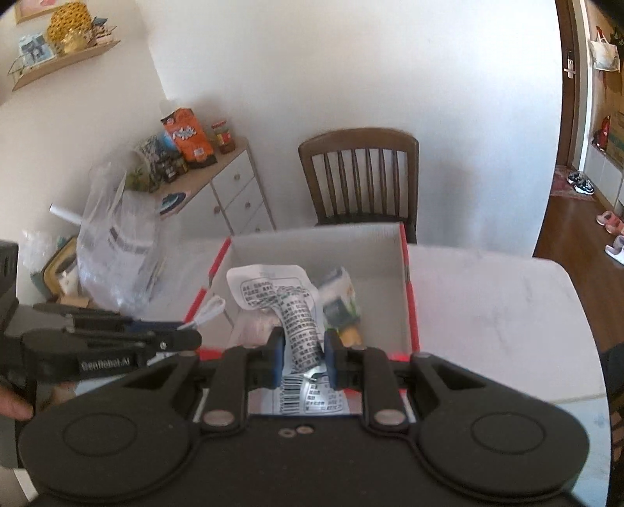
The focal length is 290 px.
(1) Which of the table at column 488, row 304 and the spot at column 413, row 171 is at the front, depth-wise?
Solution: the table at column 488, row 304
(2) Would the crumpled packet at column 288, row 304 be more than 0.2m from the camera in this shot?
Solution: no
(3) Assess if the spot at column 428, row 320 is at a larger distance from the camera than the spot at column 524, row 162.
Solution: no
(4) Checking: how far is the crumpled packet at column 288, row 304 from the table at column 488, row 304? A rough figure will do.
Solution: approximately 0.38m
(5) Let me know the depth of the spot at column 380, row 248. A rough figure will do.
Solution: approximately 0.43m
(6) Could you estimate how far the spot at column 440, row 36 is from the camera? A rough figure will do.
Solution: approximately 0.64m
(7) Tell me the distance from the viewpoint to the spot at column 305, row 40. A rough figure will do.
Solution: approximately 0.80m
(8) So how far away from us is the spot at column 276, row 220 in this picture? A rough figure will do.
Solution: approximately 1.43m
